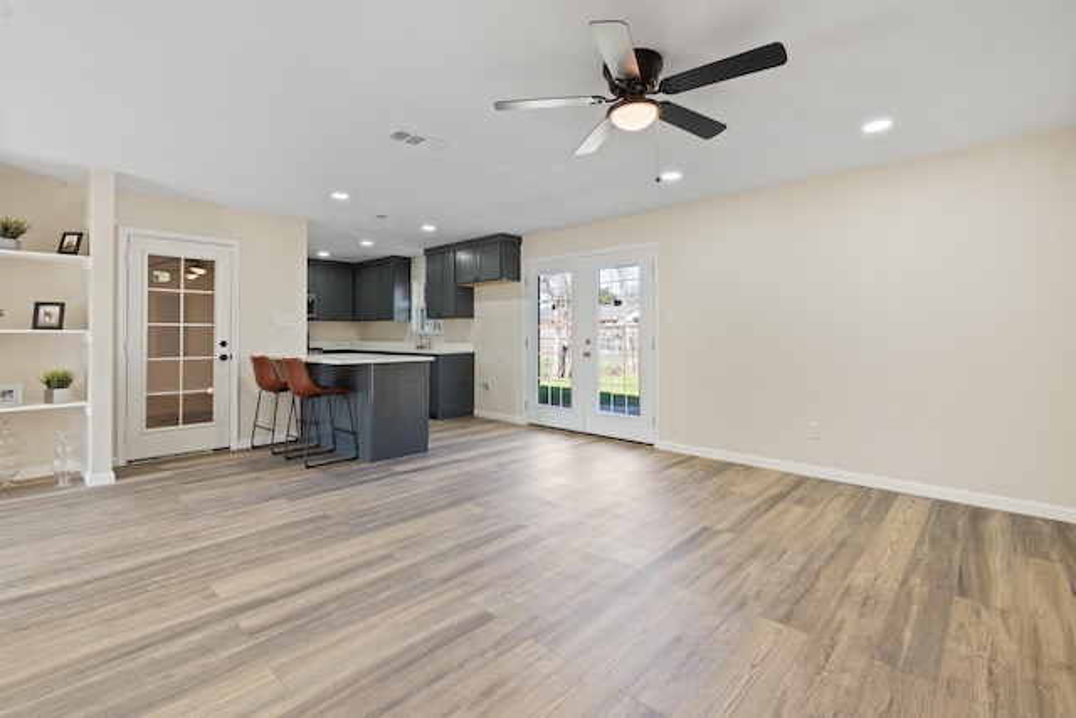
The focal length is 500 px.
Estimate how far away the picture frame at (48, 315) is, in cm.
391.0
